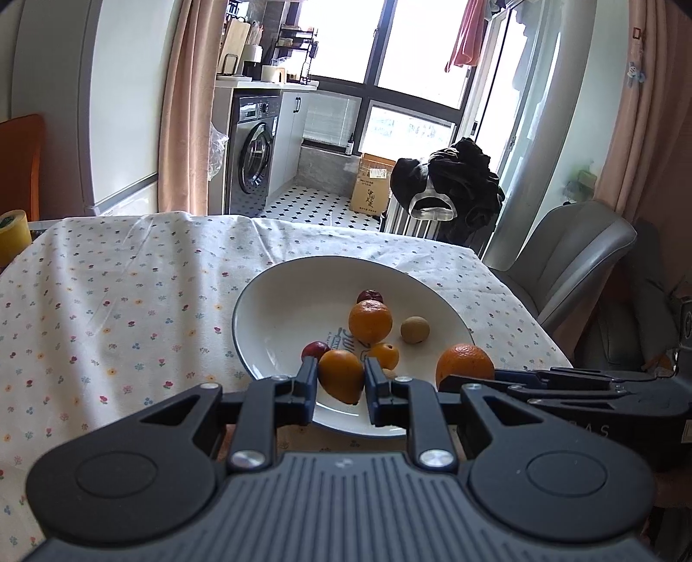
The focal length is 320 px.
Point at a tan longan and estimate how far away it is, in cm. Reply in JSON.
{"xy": [414, 329], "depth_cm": 29.4}
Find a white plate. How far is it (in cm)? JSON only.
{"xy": [277, 311], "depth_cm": 28.3}
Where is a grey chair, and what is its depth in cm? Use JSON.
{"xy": [570, 255], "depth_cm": 90.7}
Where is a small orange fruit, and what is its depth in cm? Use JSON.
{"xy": [341, 375], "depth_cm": 13.1}
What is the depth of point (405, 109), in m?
2.363
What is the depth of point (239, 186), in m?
1.663
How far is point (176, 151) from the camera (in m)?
0.973
